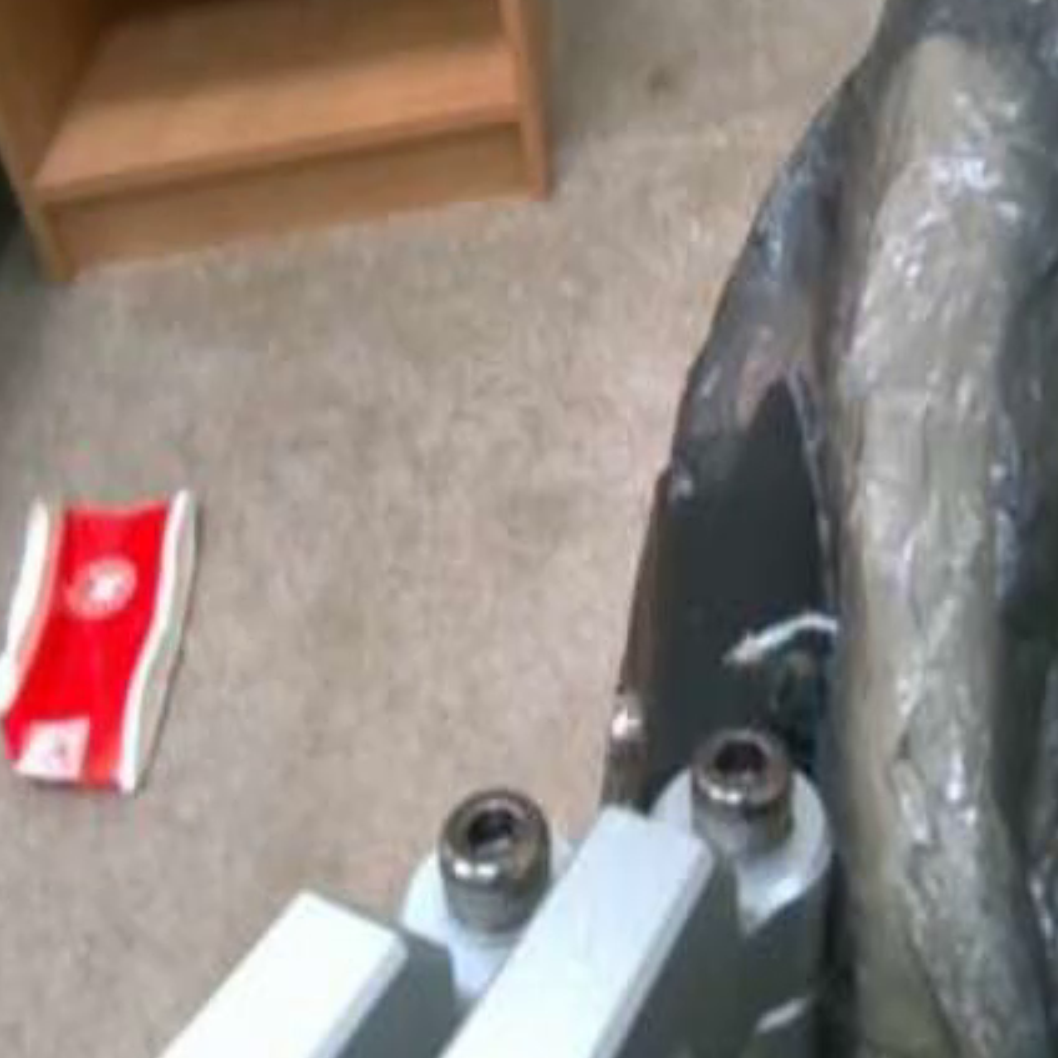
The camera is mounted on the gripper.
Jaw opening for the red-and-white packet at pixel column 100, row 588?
Around 105 millimeters
